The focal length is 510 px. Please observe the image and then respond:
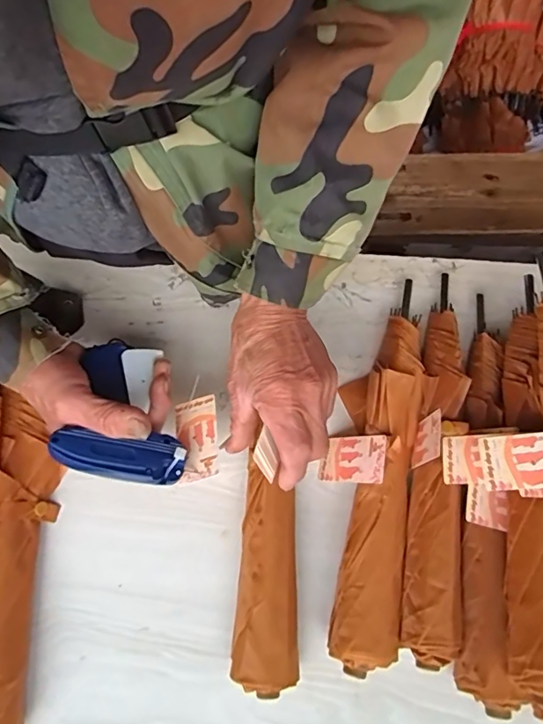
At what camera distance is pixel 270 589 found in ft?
1.321

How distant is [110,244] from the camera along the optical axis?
402mm

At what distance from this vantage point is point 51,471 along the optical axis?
47.7 cm

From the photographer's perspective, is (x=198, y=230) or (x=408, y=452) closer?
(x=198, y=230)

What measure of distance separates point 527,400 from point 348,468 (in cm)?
16.1

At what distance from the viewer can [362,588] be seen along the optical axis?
0.399 meters

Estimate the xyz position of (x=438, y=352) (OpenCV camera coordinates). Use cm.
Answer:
(15.9, -1.0, 47.5)

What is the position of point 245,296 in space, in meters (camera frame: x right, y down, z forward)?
(-0.021, -0.054, 0.409)

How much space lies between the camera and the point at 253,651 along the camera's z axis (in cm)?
38.8

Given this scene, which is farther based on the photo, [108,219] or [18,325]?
[18,325]

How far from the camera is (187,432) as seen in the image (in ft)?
1.457

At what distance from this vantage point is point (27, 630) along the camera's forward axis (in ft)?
1.392

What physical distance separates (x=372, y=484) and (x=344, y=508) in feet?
0.162

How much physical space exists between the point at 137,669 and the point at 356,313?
1.237ft

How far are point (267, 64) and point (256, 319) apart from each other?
0.182 meters

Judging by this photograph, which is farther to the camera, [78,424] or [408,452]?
[408,452]

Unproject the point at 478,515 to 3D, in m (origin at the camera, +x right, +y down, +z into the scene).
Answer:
(0.170, 0.126, 0.416)

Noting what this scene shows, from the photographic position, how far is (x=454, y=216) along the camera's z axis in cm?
78.3

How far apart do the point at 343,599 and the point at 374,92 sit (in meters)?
0.380

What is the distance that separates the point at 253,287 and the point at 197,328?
150mm

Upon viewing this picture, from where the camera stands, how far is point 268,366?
1.241 feet
